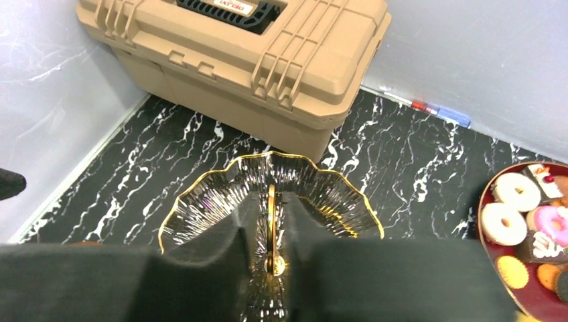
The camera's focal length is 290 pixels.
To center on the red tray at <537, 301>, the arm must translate right.
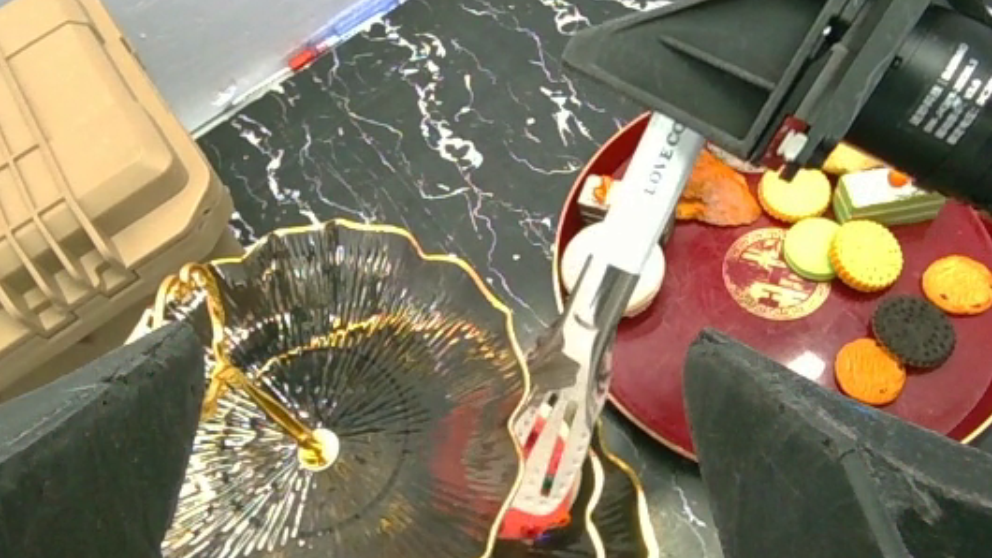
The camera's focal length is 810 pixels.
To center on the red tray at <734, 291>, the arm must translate right.
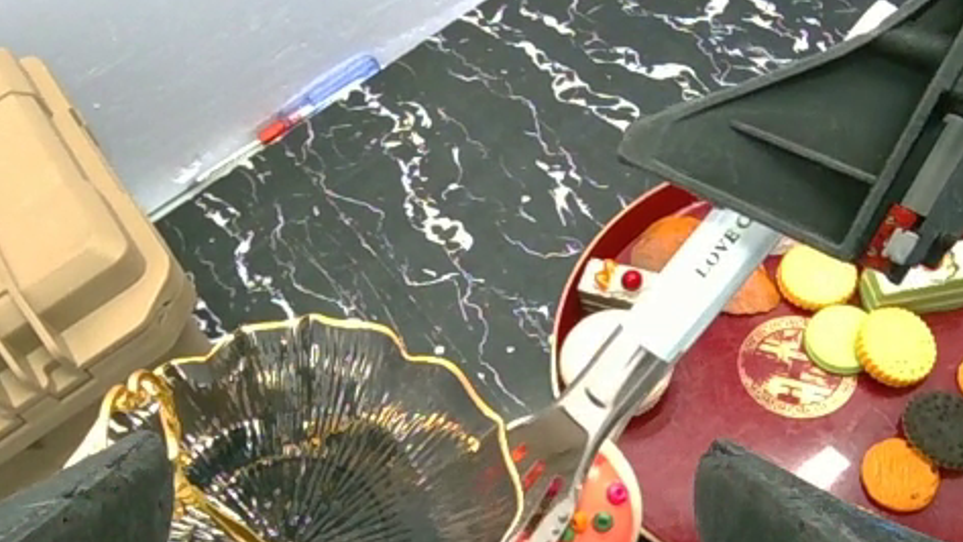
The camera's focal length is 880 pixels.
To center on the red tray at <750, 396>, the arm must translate right.
